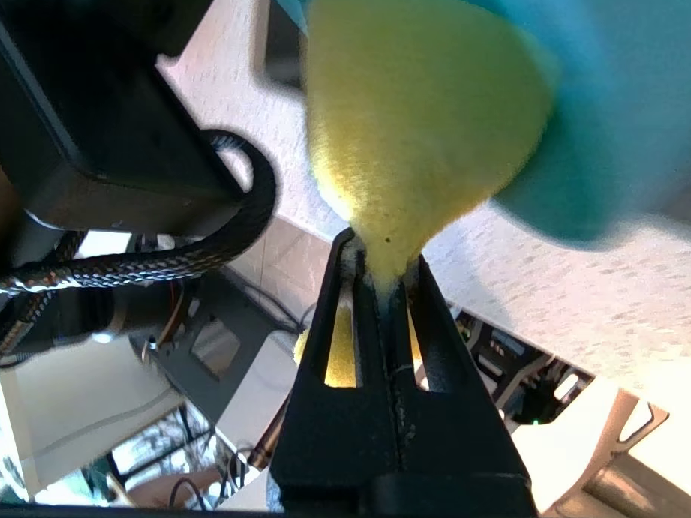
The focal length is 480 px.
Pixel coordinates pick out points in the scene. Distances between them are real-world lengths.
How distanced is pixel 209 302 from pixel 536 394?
0.84 meters

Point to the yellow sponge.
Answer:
[424,118]

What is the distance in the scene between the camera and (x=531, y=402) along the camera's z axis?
1089 mm

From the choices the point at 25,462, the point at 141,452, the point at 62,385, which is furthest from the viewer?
the point at 141,452

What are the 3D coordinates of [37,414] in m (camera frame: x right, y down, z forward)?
(-0.978, 0.494, 1.482)

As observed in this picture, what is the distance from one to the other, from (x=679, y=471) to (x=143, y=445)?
81.71 inches

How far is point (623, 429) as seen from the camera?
3.183ft

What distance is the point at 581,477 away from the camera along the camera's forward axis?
1.01 meters

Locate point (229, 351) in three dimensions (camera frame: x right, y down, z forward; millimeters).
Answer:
(-126, 100, 518)

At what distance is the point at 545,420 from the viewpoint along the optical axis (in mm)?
1036

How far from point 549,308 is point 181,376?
0.42 meters

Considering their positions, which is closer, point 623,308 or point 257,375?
point 623,308

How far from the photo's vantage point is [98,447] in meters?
1.53

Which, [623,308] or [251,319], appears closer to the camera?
[623,308]

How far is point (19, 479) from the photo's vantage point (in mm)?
1368

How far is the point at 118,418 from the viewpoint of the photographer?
157.5cm

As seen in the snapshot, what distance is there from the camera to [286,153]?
389mm

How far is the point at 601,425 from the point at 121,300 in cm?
90.9
